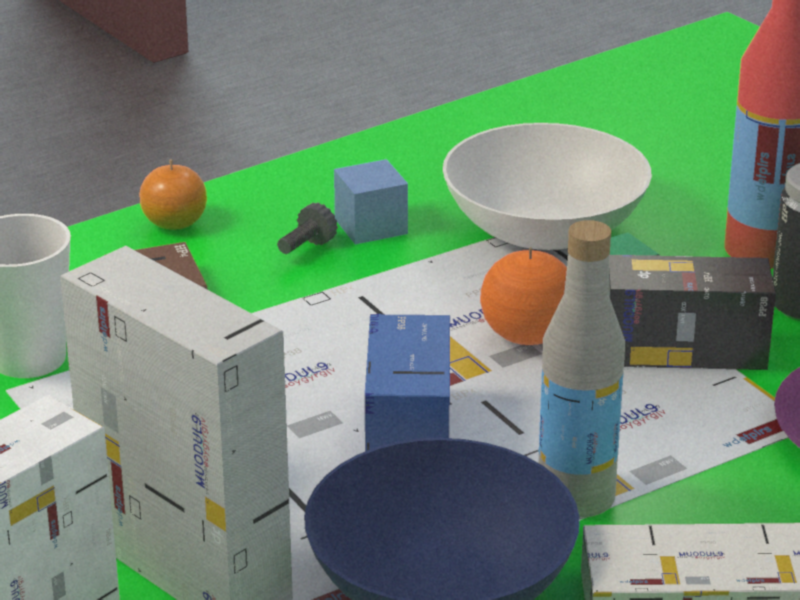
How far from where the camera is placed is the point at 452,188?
1.908 metres

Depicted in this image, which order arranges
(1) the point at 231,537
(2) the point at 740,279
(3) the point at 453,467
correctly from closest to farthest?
1. (1) the point at 231,537
2. (3) the point at 453,467
3. (2) the point at 740,279

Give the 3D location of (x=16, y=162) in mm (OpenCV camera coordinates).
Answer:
(-652, -234, 3575)

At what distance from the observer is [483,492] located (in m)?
1.562

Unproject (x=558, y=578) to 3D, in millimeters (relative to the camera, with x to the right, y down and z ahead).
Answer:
(115, 202, 1524)

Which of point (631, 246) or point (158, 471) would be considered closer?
point (158, 471)

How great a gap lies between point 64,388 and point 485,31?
2.420 meters

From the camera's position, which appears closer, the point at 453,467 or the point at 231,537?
the point at 231,537

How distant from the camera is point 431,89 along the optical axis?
382.0cm

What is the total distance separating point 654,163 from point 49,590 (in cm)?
89.3

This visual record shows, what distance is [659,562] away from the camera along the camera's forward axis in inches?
57.96

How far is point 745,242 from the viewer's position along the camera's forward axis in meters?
1.902

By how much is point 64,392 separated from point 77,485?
1.133ft

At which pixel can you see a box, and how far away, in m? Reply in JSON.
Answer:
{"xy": [407, 378], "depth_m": 1.615}

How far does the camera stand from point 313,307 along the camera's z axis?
6.058ft

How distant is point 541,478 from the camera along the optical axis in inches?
60.42

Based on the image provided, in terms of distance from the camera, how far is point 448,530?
61.36 inches

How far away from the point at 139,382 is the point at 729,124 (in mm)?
925

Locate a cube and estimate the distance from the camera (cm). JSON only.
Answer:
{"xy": [371, 201], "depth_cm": 192.8}
